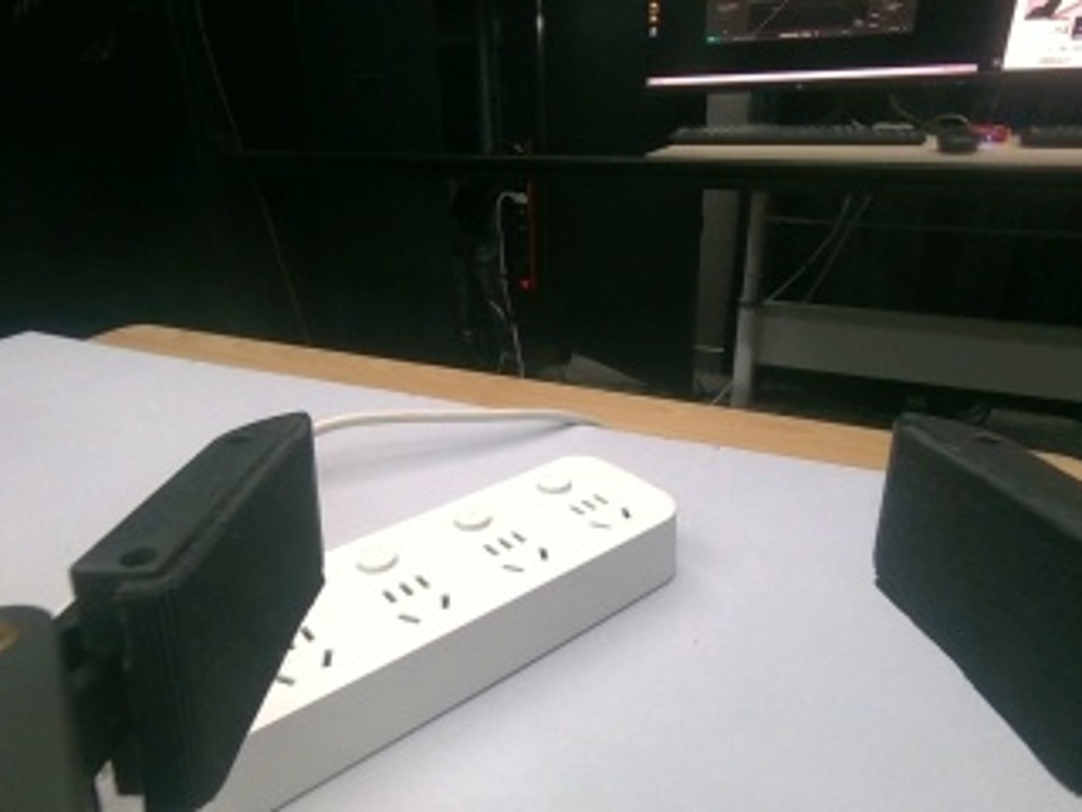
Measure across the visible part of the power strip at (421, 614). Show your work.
Actual size ≈ 6.8 cm
Opposite edges: (376, 536), (469, 697)
Size in the image = √((469 - 376)² + (697 - 536)²) = 186 px
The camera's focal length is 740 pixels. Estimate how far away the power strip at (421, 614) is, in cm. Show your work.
Depth = focal length · actual size / size in the image = 740 · 6.8 / 186 = 27.1 cm
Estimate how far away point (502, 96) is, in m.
2.024
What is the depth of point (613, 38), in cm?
186.1
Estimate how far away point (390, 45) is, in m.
1.438
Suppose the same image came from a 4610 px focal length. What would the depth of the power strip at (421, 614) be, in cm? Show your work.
Depth = focal length · actual size / size in the image = 4610 · 6.8 / 186 = 168.5 cm
